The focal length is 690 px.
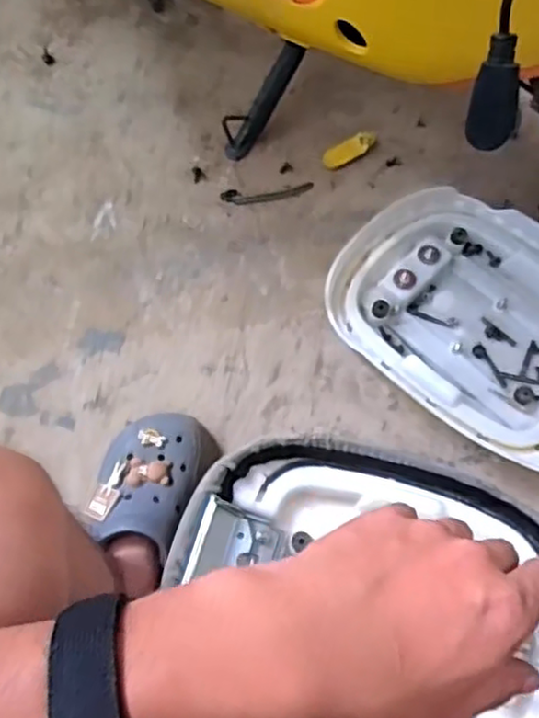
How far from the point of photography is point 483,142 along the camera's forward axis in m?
0.451

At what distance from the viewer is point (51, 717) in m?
0.212

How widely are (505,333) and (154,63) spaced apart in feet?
2.017

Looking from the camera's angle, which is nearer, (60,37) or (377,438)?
(377,438)

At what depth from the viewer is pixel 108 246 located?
861mm

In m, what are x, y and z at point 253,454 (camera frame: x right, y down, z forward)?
(-0.015, 0.090, 0.648)

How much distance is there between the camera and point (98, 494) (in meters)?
0.681

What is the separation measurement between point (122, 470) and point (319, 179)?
457 millimetres

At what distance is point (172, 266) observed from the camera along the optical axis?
33.50 inches

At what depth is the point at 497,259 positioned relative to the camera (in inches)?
32.70

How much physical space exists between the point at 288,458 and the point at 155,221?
382 millimetres

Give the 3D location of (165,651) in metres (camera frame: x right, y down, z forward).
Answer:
(-0.034, 0.096, 0.224)

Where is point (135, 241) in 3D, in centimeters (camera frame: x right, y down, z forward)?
(-16.9, -14.8, 86.5)

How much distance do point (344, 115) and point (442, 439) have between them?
1.531ft

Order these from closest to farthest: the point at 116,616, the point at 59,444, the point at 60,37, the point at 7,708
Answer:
1. the point at 7,708
2. the point at 116,616
3. the point at 59,444
4. the point at 60,37

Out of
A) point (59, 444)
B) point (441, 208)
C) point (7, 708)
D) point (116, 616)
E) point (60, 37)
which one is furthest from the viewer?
point (60, 37)

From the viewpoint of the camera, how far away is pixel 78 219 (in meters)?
0.872

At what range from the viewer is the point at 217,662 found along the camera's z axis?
0.223 meters

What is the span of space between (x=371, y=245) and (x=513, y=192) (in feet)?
0.707

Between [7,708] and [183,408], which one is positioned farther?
[183,408]

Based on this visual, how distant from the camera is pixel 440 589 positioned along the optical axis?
0.251 metres

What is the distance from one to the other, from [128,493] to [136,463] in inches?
1.31

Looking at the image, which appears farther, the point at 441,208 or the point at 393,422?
the point at 441,208
